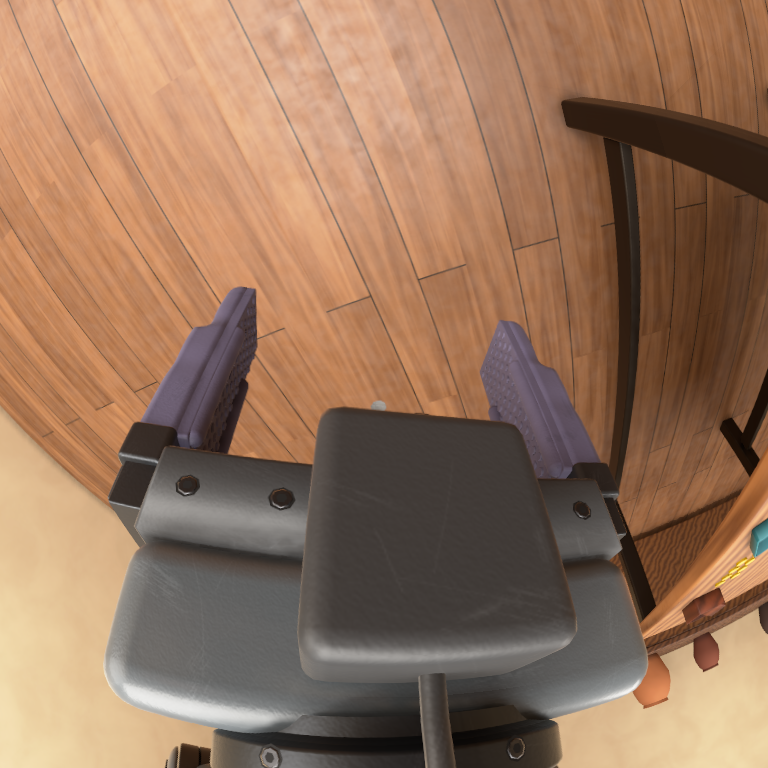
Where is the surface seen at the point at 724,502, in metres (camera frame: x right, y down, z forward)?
(2.462, 0.857, 2.052)

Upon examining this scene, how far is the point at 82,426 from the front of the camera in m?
1.34

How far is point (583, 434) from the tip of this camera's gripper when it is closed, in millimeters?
87

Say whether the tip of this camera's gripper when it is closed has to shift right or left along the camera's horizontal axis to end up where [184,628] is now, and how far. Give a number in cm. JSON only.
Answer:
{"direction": "left", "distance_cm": 2.6}

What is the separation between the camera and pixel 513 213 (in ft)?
2.89

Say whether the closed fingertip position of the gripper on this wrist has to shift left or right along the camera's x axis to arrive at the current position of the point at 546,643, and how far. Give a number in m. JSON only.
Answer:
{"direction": "right", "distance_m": 0.021}

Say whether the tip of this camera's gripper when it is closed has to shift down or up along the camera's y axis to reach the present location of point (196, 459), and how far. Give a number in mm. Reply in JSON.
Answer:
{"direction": "down", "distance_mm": 35}

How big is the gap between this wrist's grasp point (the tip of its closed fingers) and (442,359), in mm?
1032

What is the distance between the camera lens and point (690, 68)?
0.57 meters

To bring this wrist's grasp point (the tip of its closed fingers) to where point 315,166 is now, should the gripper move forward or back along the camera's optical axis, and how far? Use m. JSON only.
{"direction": "forward", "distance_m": 0.644}

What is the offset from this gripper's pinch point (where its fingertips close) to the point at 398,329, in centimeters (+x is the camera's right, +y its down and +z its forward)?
(4.3, -13.0, 94.3)

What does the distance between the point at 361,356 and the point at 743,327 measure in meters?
1.47

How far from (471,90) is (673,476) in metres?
2.05

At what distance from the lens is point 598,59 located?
1.985 ft

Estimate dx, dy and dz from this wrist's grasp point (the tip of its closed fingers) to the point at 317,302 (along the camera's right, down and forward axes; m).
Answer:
(-0.174, -0.196, 0.879)

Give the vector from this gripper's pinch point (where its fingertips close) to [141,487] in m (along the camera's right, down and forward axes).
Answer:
(-0.049, 0.043, -0.084)

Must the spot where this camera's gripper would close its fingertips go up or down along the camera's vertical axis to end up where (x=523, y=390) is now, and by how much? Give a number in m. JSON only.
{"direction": "down", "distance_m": 0.023}

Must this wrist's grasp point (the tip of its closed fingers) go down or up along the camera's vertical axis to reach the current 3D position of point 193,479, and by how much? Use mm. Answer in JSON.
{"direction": "down", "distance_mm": 38}

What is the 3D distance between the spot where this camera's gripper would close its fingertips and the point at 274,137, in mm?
828

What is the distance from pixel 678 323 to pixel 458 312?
79.6cm
